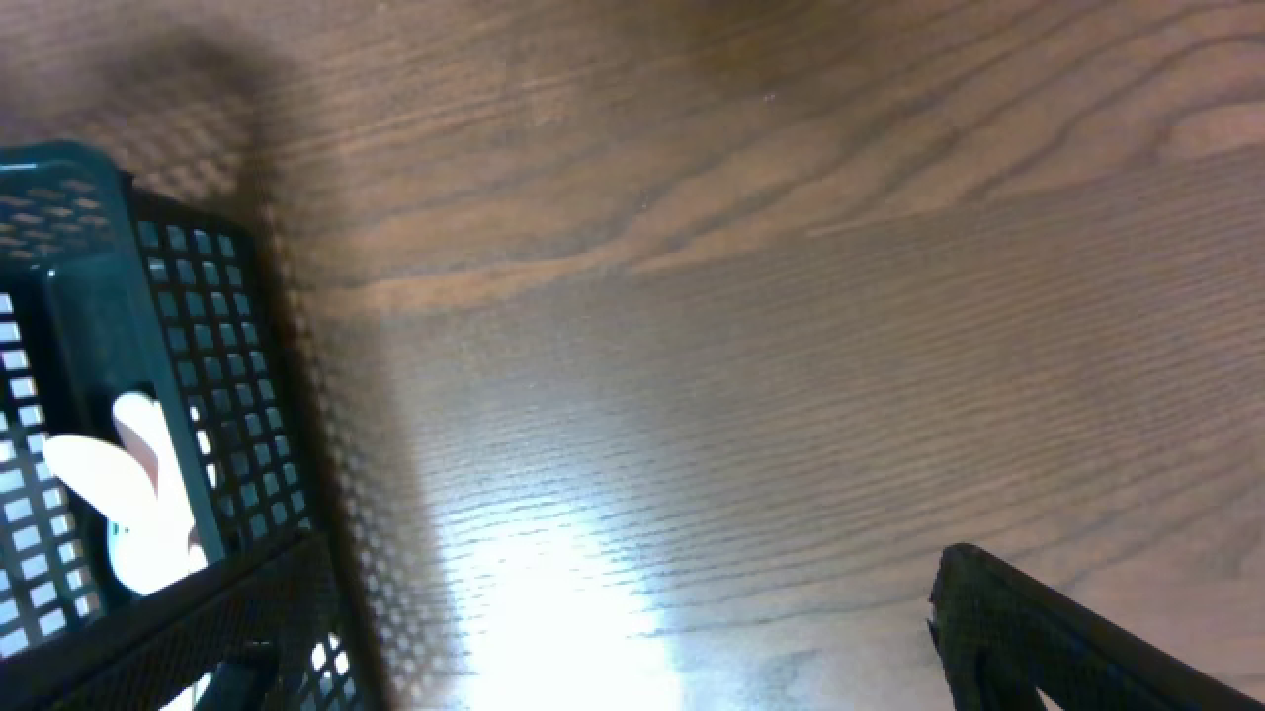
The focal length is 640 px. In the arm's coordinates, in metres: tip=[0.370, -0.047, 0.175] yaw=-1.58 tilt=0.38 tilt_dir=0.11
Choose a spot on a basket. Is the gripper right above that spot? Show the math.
Basket: at (151, 265)
Going straight down, the gripper lands at: (648, 409)
Offset right in the image ~ -0.167 m
Offset up in the image ~ 0.057 m
Image right, in the arm's axes = (cos(yaw), sin(yaw)) = (cos(-1.58), sin(-1.58)) = (-0.009, -1.000)
Image up, in the arm's axes = (-sin(yaw), cos(yaw)) = (1.000, -0.009)
Move = offset right * image right + offset up * image up = -0.167 * (-0.009, -1.000) + 0.057 * (1.000, -0.009) = (0.059, 0.166) m
Goal = tip + move = (0.370, -0.047) + (0.059, 0.166) = (0.429, 0.119) m
Distance to move = sqrt(0.059**2 + 0.166**2) = 0.176 m
Lined up (within 0.02 m)? 0.176 >= 0.02, so no
